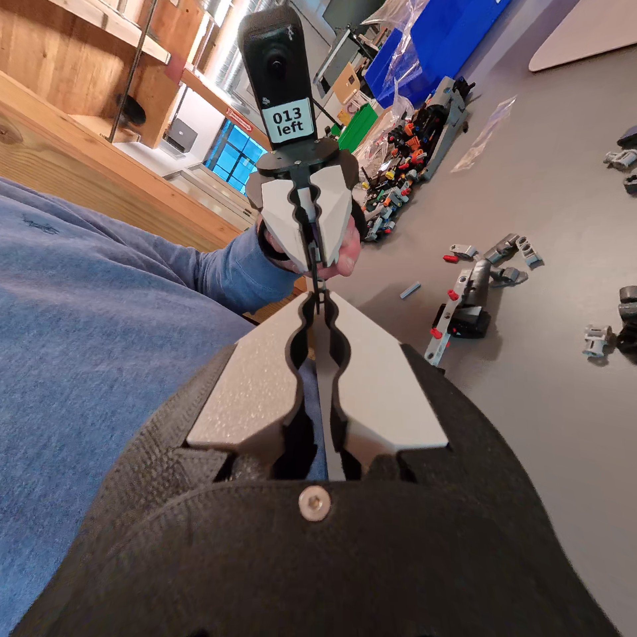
From the camera, how far is pixel (511, 432) (cm)?
Answer:
14.7 cm
From the camera, how far is pixel (545, 178) (cm)?
Answer:
20.8 cm
From the camera, how far is pixel (614, 538) (cm)?
Answer:
10.3 cm
From the camera, how far is pixel (195, 85) (cm)?
Answer:
407.3 cm
